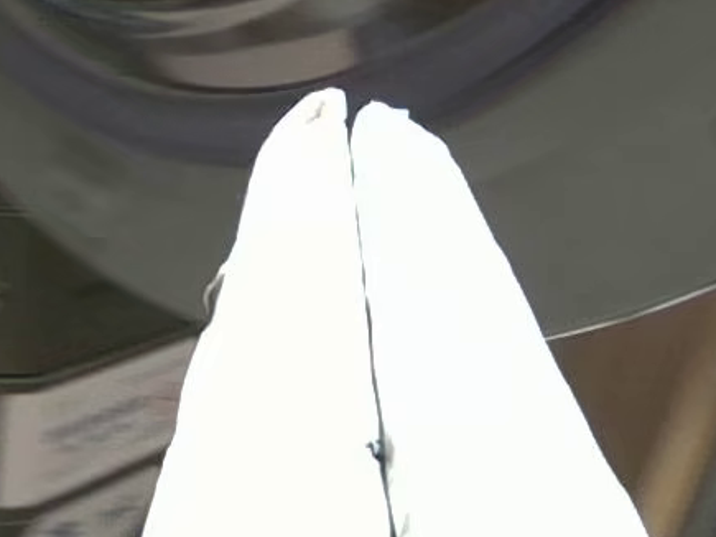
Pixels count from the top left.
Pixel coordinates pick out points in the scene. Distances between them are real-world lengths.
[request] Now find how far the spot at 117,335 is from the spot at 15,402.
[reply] They're about 9 cm apart.
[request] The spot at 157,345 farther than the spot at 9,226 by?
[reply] It's 13 cm deeper.
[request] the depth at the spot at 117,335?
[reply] The camera is 80 cm from the spot at 117,335.
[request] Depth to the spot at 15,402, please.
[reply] Depth: 76 cm.
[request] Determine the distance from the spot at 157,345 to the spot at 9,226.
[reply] Approximately 18 cm.
